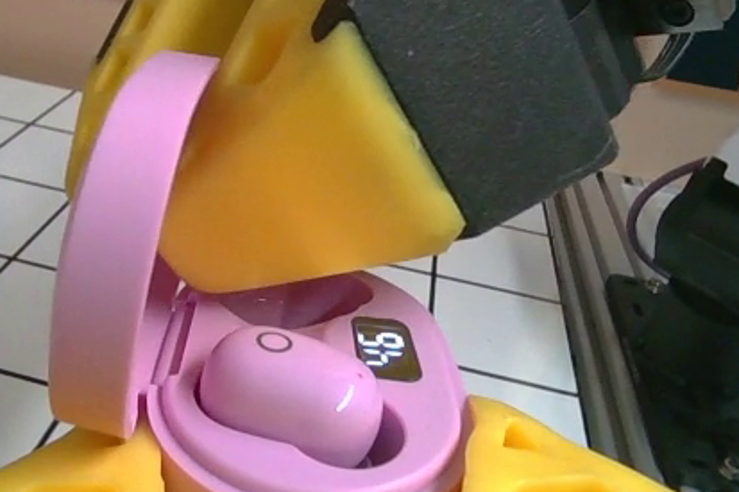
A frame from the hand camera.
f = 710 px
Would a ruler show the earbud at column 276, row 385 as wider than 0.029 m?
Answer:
no
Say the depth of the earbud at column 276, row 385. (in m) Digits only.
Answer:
0.076
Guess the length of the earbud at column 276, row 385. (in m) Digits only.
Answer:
0.020
